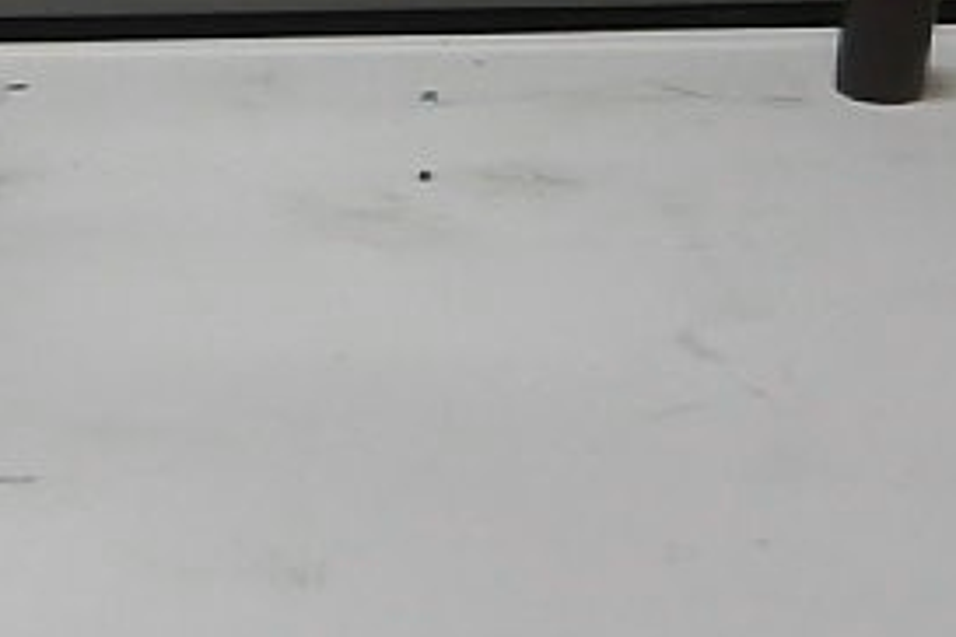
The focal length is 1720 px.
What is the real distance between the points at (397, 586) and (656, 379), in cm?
10.6
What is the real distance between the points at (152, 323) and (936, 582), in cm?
21.1
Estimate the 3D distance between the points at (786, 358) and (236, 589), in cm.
16.6
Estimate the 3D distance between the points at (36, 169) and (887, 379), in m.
0.271
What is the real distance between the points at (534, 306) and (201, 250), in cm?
10.1
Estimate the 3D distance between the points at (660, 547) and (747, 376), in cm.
7.7
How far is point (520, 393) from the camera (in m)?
0.434
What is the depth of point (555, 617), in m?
0.357
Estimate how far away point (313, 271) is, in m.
0.498
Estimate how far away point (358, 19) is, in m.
0.670
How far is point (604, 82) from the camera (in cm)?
62.1
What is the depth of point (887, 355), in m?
0.450
